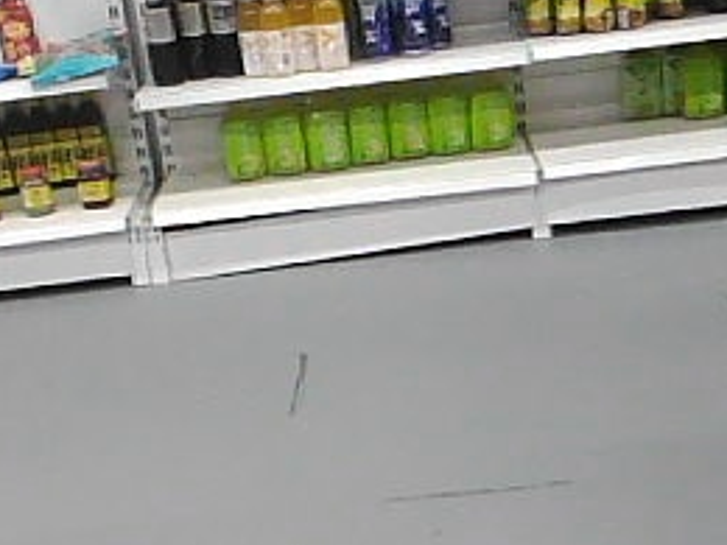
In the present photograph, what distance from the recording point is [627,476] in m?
2.028

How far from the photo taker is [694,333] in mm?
2493

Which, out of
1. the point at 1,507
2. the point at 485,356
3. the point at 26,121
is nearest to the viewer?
the point at 1,507

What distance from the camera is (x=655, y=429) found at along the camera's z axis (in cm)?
216.1

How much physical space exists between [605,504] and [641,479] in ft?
0.293

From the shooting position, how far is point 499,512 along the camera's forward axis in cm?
197.7

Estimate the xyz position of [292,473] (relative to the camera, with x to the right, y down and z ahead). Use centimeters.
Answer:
(-11.3, 31.9, 216.7)

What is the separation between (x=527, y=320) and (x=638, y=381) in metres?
0.371

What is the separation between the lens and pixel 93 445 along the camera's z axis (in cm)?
235.6

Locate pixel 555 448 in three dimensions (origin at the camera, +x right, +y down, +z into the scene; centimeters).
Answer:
(29.8, 27.6, 214.1)

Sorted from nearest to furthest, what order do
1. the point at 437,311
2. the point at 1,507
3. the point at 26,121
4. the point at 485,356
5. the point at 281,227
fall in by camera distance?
the point at 1,507
the point at 485,356
the point at 437,311
the point at 281,227
the point at 26,121

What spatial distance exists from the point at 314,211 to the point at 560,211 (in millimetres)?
548

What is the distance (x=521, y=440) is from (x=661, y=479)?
25.9 centimetres

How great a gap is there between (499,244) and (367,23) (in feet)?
1.869

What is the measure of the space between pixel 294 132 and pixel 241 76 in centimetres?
18.0

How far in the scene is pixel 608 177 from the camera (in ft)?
10.061

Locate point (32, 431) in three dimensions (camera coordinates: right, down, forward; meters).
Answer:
(-0.585, 0.283, 2.435)

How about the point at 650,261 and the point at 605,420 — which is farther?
the point at 650,261

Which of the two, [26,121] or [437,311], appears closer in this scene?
[437,311]

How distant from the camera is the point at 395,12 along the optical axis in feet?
10.220

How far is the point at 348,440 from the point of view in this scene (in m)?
2.261

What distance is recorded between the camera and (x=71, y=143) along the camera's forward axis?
3275 millimetres

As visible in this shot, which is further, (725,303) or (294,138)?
(294,138)
